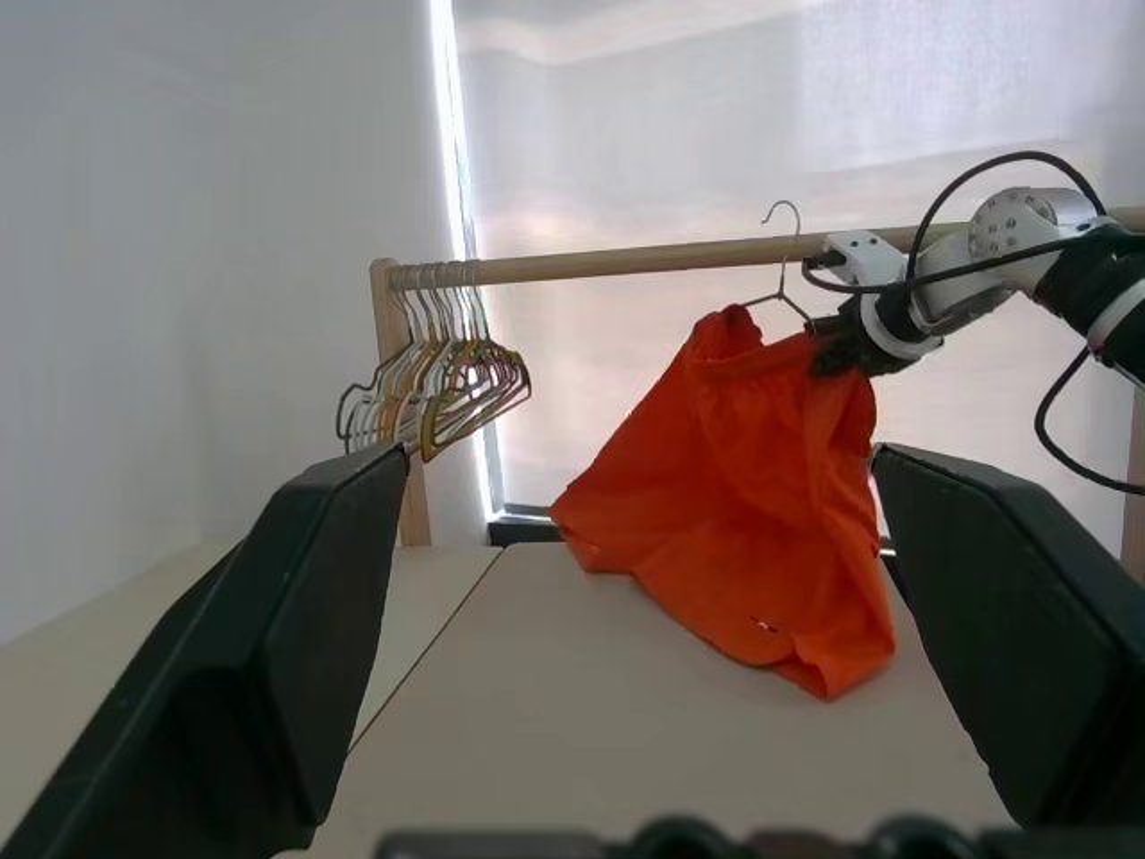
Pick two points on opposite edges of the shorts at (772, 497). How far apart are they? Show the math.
Real size ≈ 24.6 cm
Edge pixels: (692, 630), (851, 368)
Size in the image = √((851 − 692)² + (630 − 368)²) = 306 px
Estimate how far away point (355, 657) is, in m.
0.08
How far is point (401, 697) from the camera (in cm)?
50.3
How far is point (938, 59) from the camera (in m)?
1.10
